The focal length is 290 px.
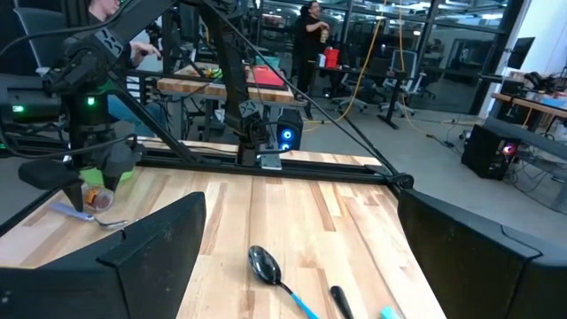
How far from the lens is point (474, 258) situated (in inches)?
3.05

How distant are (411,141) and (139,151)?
409.3 centimetres

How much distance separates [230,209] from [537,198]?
3.417m

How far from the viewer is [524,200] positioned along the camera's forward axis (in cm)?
273.0

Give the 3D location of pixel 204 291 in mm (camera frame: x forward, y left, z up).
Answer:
(391, 106, -182)

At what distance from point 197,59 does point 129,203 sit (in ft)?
7.025

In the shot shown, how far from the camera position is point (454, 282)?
8.4cm

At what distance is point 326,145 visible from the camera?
3.271 m

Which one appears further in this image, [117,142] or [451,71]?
[451,71]

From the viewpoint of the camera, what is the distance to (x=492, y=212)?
96.66 inches

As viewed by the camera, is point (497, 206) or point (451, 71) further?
point (451, 71)

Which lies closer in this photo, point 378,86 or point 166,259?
point 166,259

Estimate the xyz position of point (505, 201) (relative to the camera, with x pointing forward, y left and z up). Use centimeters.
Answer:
(268.3, -209.6, -41.0)

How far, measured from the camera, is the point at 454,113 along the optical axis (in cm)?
515.4

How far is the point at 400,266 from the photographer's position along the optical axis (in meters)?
0.482

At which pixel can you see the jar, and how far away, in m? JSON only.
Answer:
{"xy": [96, 199], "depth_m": 0.504}

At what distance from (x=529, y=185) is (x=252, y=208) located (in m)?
3.529

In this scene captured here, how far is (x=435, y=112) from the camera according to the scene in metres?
5.166
